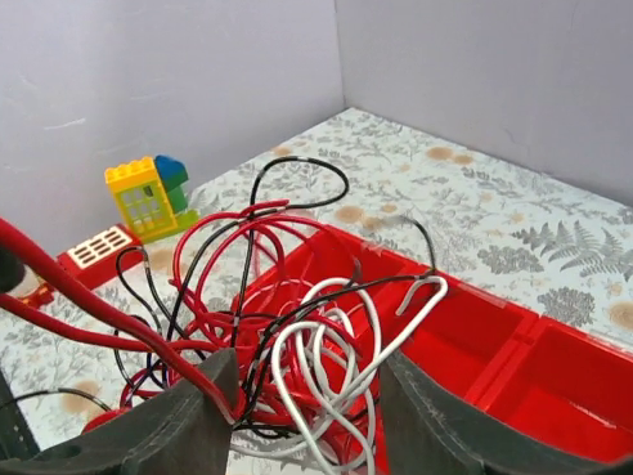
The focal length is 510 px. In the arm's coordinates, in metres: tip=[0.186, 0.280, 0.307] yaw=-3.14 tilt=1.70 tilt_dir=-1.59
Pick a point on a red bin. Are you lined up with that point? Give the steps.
Red bin: pixel (569, 381)
Going straight down, the gripper lands: below the image
Error right in the image ≈ 0.190 m
Error up in the image ≈ 0.176 m
Image right, in the arm's axes = (cos(yaw), sin(yaw)) = (cos(-3.14), sin(-3.14)) = (-1.000, -0.002)
Image up, in the arm's axes = (-sin(yaw), cos(yaw)) = (0.002, -1.000)
Move = error right · image right + error up · image up = 0.190 · (-1.000, -0.002) + 0.176 · (0.002, -1.000) = (-0.190, -0.176) m
New position = tip + move = (0.186, 0.280) + (-0.190, -0.176) = (-0.004, 0.104) m
Length of the move = √((-0.190)² + (-0.176)²) = 0.259 m
Lined up (within 0.02 m)? 0.259 ≥ 0.02, so no
